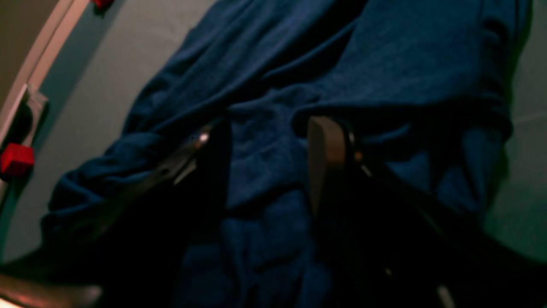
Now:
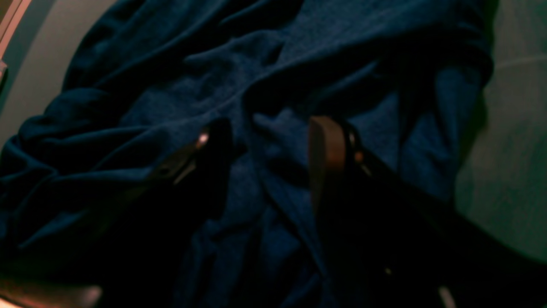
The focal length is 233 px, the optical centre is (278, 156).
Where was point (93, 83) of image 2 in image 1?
[150, 128]
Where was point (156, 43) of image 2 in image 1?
[206, 94]
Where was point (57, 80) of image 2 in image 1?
[113, 122]
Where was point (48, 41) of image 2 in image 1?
[105, 87]
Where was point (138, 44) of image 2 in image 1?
[190, 95]
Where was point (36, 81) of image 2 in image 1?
[95, 121]
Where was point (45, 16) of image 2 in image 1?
[101, 64]
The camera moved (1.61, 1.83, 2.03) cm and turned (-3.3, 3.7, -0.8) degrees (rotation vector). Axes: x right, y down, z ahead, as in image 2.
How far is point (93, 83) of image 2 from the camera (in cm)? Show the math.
Match in image 1: (150, 128)
Lens distortion: small
Corrected for the turn = (150, 128) rotated by (3.3, -3.7, 0.8) degrees = (129, 111)
Disparity in x = 129 − 93 = 36 px
Pixels from centre = 129 − 278 = -149 px
Depth = (focal length × move right − pixels from centre × move ahead) ÷ disparity = (233 × 1.61 − (-149) × 2.03) ÷ 36 = (375.13 − (-302.47)) ÷ 36 = 677.6 ÷ 36 = 18.8 cm
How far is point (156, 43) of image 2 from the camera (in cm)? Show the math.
Match in image 1: (206, 94)
Lens distortion: small
Corrected for the turn = (206, 94) rotated by (3.3, -3.7, 0.8) degrees = (189, 77)
Disparity in y = 77 − 43 = 34 px
Pixels from centre = 77 − 156 = -79 px
Depth = (focal length × move down − pixels from centre × move ahead) ÷ disparity = (233 × 1.83 − (-79) × 2.03) ÷ 34 = (426.39 − (-160.37)) ÷ 34 = 586.76 ÷ 34 = 17.3 cm
